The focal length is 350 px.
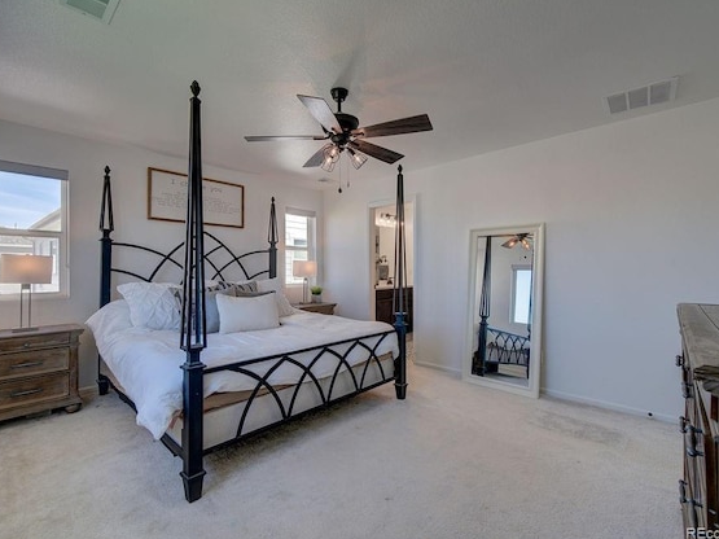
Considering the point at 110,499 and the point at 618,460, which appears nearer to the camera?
the point at 110,499

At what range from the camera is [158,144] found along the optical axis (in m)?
3.63

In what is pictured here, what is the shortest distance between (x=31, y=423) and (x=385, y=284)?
16.7 feet

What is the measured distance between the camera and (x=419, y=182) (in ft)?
15.2

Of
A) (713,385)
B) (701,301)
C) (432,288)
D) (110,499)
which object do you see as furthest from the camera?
(432,288)

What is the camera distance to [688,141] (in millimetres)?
2845

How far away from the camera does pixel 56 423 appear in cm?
276

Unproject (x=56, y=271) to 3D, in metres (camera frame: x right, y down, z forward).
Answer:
(-2.95, 0.02, 3.35)

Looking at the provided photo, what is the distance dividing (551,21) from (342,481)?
2796mm

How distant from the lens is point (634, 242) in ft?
10.2

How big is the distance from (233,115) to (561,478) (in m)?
3.52

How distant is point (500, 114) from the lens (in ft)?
9.77

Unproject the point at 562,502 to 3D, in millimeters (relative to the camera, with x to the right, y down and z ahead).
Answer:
(1101, 1262, 1924)

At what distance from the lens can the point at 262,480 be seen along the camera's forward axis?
6.82ft

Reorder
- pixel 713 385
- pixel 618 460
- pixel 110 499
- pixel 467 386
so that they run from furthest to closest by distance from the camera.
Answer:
pixel 467 386 > pixel 618 460 > pixel 110 499 > pixel 713 385

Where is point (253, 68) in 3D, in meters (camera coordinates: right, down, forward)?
(-0.69, -1.31, 2.26)

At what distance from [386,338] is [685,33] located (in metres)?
2.84

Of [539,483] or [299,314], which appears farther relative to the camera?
[299,314]

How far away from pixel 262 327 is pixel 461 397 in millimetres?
2050

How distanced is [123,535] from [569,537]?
6.89 feet

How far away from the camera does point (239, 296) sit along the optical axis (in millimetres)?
3458

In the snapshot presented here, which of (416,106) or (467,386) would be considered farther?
(467,386)

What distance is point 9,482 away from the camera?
199cm
